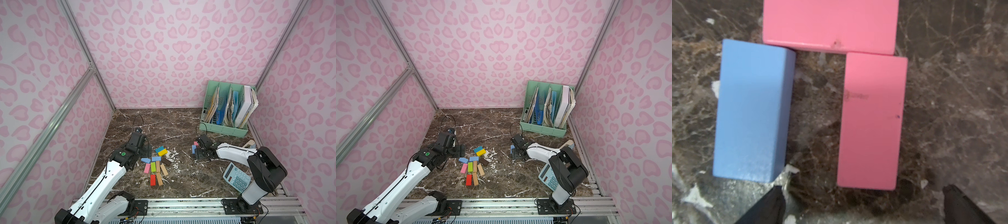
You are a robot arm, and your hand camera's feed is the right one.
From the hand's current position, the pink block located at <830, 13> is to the left.
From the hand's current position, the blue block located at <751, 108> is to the left.
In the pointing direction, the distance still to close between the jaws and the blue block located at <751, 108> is 1cm.
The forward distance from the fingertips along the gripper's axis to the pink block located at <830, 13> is 3cm.
